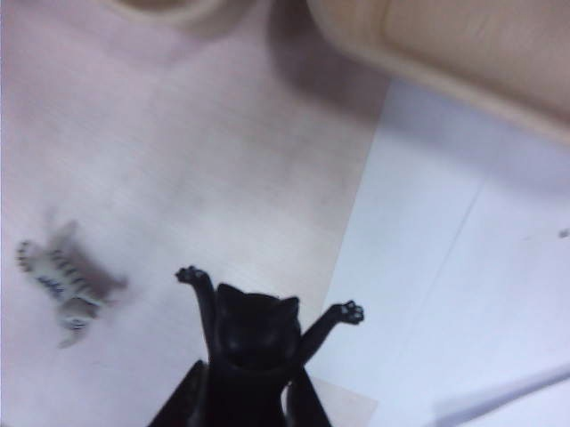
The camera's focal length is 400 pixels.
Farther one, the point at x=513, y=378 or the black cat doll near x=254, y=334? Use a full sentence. Of the point at x=513, y=378 and the black cat doll near x=254, y=334, the one farther from the camera is the point at x=513, y=378.
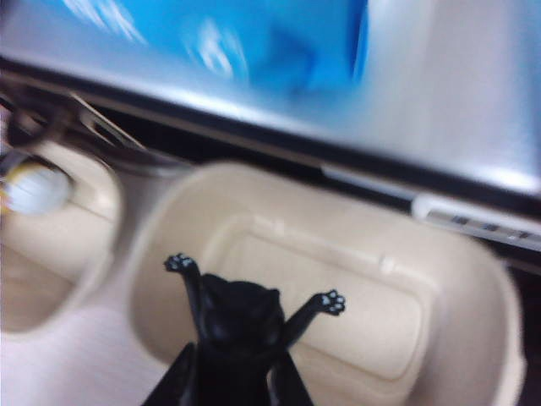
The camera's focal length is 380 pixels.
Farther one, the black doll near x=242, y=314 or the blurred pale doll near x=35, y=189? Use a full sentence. Of the black doll near x=242, y=314 and the blurred pale doll near x=35, y=189, the one farther from the camera is the blurred pale doll.
